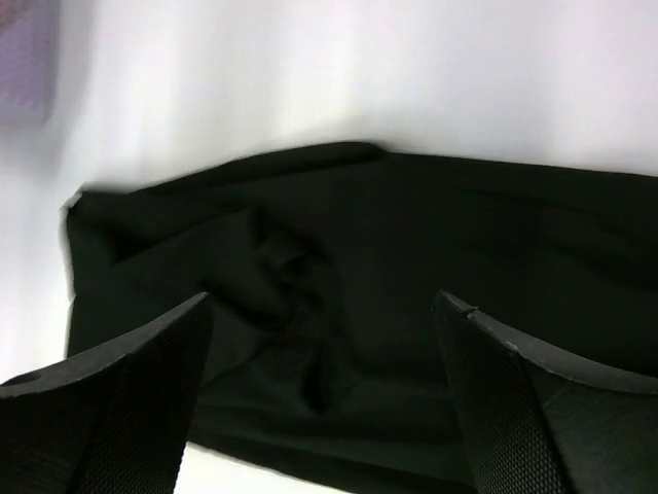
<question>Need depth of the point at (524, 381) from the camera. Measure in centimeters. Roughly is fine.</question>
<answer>Depth: 8 cm.</answer>
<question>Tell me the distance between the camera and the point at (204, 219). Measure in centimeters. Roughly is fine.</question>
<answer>It's roughly 35 cm from the lens.</answer>
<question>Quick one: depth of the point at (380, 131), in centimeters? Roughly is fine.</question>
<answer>Close to 31 cm.</answer>
